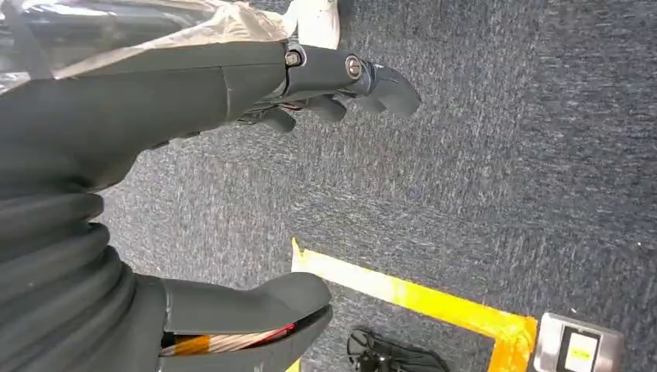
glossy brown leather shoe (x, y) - not in frame
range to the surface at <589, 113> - 569 millimeters
